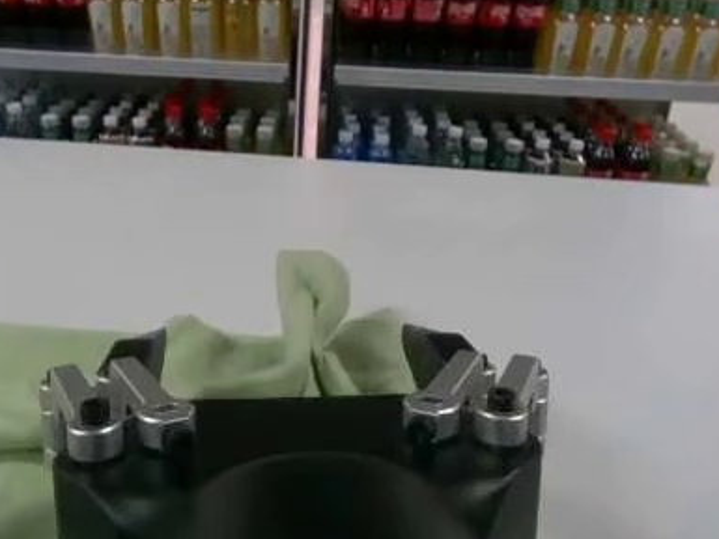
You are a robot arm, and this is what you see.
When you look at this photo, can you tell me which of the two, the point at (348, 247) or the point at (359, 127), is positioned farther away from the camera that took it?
the point at (359, 127)
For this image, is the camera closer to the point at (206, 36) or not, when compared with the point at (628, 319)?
no
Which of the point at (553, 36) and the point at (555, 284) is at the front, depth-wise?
the point at (555, 284)
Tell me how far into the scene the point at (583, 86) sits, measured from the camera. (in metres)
approx. 1.29 meters
